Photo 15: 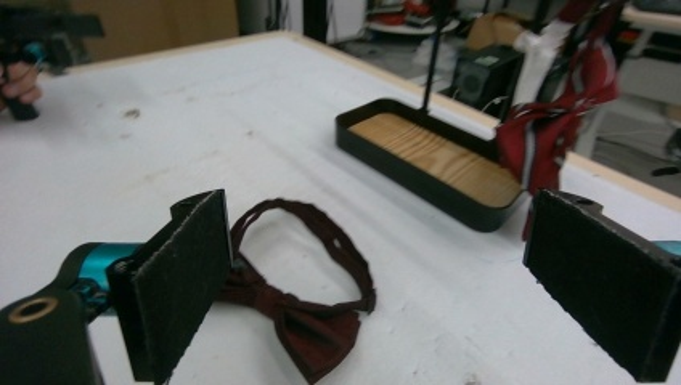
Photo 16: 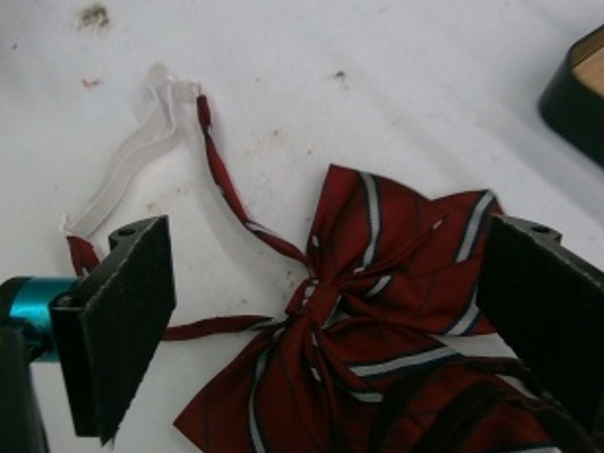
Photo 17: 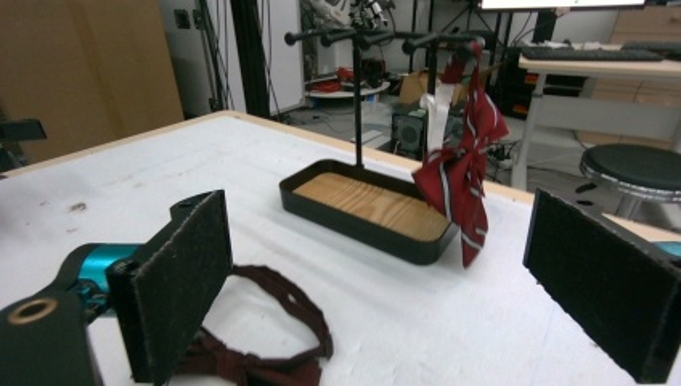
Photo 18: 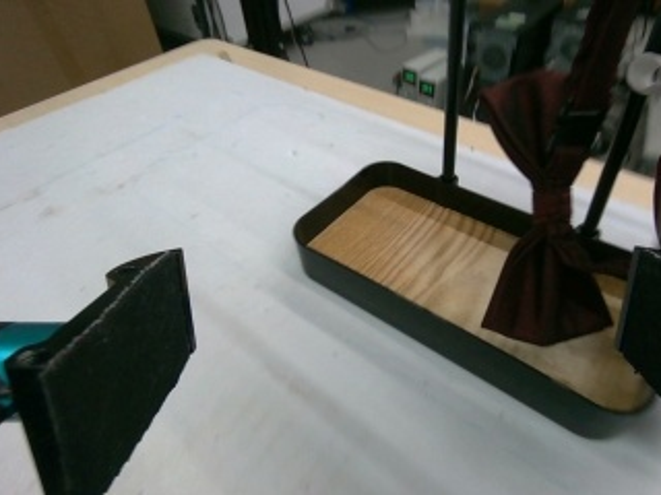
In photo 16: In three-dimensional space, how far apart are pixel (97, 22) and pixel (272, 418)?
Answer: That's roughly 24.3 centimeters.
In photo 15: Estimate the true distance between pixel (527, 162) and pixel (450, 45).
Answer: I'd say 263.7 centimeters.
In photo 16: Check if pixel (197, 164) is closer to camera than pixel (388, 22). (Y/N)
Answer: Y
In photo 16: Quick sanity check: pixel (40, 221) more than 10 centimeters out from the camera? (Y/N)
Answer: Y
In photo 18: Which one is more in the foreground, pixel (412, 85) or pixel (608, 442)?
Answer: Pixel (608, 442) sits closer.
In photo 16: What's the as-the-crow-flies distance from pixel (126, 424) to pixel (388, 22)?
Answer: 23.5 centimeters or so.
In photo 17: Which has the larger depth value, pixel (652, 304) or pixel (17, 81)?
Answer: My answer is pixel (17, 81).
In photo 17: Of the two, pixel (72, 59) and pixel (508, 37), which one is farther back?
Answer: The farther one is pixel (508, 37).
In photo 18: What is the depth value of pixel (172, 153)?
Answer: Its depth is about 40.2 centimeters.
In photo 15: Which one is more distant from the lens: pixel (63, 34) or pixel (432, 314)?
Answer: Pixel (63, 34) is further away.
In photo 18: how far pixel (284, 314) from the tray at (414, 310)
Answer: roughly 7.8 centimeters
